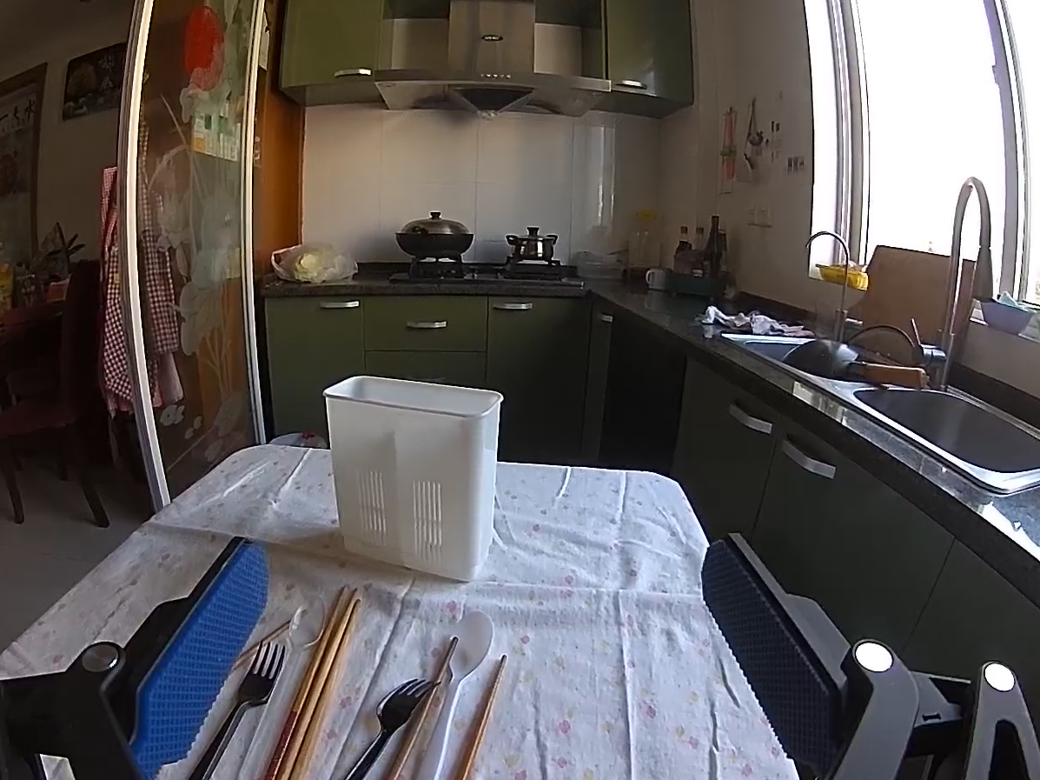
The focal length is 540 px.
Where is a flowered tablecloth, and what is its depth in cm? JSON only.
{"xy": [597, 694], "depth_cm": 32.1}
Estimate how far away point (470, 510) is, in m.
0.419
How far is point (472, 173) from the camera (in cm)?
234.7
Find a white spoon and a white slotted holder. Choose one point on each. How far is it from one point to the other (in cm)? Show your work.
White spoon: pixel (453, 703), depth ≈ 30.6 cm
White slotted holder: pixel (412, 476), depth ≈ 42.5 cm
Gap across the image ≈ 13.9 cm
Depth gap = 42.5 - 30.6 = 11.9 cm
Total distance = sqrt(gap across the image^2 + depth gap^2) = sqrt(13.9^2 + 11.9^2) = 18.3 cm
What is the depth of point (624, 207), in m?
2.429
